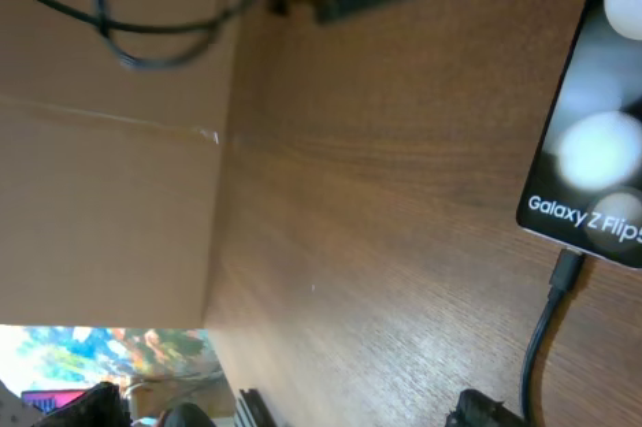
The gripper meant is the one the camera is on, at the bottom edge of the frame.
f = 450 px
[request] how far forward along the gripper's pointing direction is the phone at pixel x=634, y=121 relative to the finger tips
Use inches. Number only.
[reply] 4.6
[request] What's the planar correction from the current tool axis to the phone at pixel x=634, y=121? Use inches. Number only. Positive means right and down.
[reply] 5.6, -1.6
